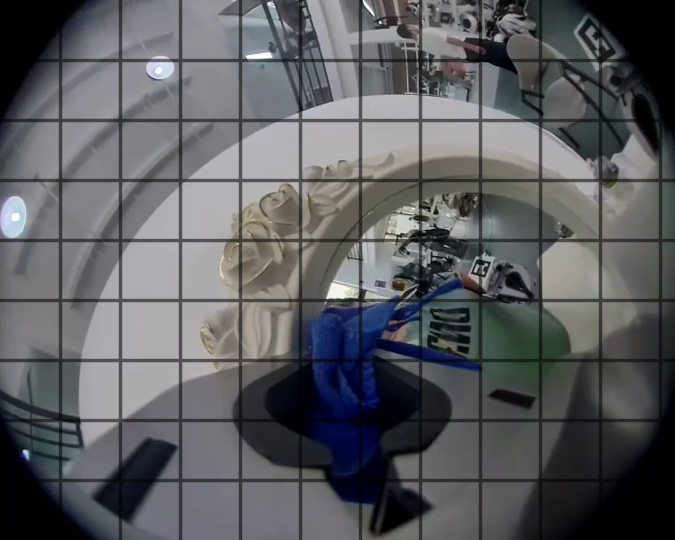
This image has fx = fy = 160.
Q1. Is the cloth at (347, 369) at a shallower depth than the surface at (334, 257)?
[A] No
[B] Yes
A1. B

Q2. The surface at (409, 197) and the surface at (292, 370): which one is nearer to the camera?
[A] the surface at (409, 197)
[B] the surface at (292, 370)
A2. B

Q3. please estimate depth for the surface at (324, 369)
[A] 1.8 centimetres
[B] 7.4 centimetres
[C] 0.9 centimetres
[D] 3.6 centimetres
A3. B

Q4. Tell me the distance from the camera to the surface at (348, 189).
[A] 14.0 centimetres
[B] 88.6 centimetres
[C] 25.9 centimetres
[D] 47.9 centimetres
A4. A

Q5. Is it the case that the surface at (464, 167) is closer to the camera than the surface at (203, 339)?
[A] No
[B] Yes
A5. A

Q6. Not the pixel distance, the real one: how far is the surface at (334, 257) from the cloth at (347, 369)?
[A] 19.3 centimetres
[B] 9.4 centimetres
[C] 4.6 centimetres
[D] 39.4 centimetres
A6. B

